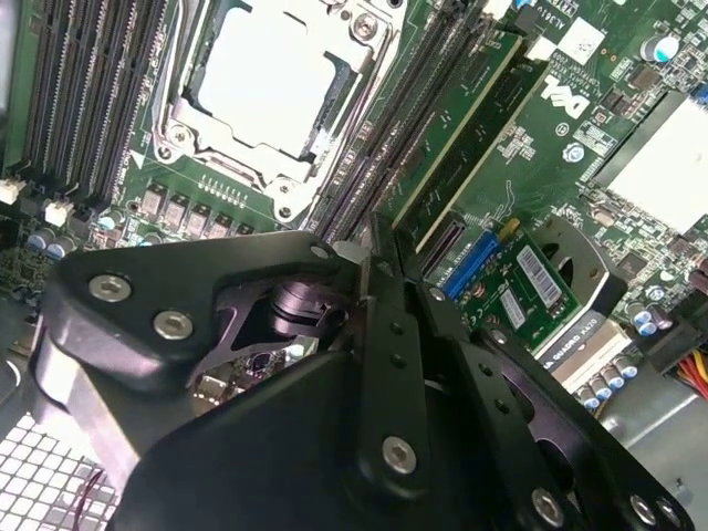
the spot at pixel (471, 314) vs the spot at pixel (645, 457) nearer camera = the spot at pixel (471, 314)
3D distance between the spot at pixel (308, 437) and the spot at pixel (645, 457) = 226 mm
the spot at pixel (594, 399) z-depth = 239 mm
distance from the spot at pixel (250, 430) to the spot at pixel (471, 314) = 136 mm
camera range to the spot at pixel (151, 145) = 183 mm
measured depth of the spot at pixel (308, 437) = 68 mm
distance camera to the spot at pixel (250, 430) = 66 mm
